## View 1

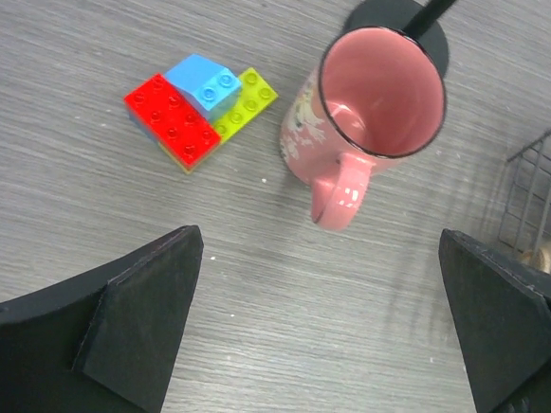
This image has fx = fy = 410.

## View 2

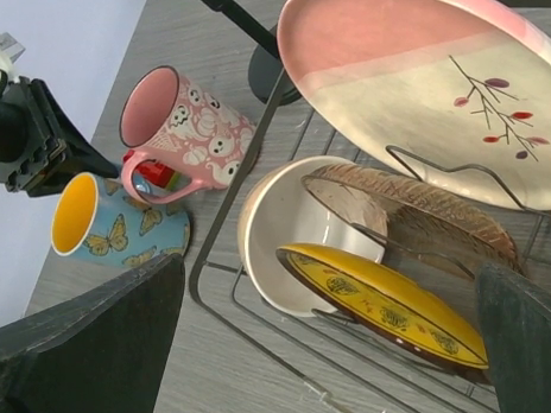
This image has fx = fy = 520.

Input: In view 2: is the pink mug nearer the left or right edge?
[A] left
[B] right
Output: A
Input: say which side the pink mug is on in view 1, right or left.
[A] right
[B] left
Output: A
